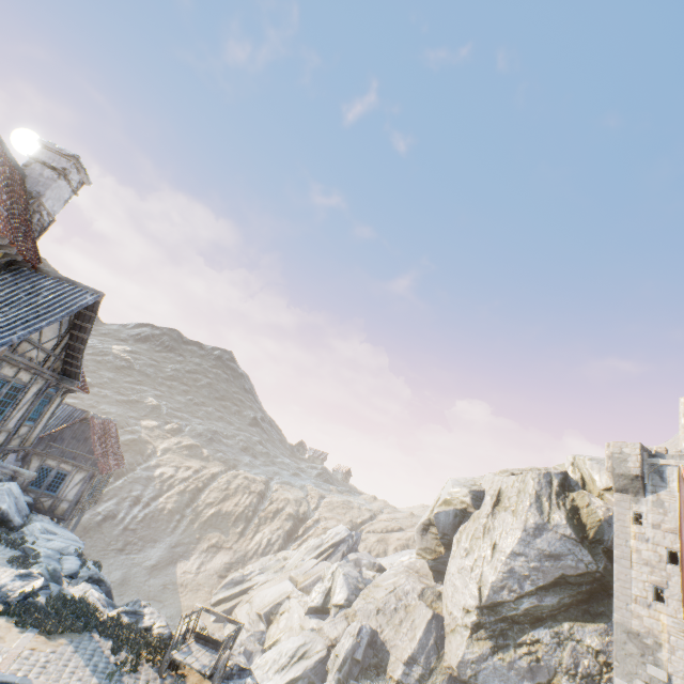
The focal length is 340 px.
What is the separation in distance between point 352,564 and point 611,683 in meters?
23.4

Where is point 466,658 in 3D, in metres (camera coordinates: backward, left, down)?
(-21.56, -7.85, 19.98)

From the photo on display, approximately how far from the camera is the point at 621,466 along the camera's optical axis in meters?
20.3

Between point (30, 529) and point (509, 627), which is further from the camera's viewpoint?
point (509, 627)

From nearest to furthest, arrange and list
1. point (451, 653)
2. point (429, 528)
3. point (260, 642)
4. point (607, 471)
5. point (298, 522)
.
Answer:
point (607, 471) < point (451, 653) < point (260, 642) < point (429, 528) < point (298, 522)

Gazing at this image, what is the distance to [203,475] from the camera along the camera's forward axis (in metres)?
59.1

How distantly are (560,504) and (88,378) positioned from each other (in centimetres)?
8558

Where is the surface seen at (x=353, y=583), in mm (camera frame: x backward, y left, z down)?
(-32812, -1077, 23123)

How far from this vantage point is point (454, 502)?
106ft

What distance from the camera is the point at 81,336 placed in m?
12.2

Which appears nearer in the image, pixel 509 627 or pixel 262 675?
pixel 509 627

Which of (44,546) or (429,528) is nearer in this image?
(44,546)

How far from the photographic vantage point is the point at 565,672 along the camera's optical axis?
62.5 ft

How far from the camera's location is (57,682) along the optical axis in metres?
8.88

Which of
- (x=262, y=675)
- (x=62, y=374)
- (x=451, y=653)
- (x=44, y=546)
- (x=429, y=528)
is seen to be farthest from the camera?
(x=429, y=528)

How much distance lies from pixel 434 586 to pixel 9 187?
3717 cm

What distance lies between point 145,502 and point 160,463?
11795mm

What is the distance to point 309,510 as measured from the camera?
62.1 metres

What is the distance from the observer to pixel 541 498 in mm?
24547

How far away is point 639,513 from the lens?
1911 cm

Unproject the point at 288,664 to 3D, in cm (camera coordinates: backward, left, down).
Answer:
(-2559, 404, 2411)

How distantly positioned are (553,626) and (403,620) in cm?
1175

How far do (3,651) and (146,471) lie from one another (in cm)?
4953
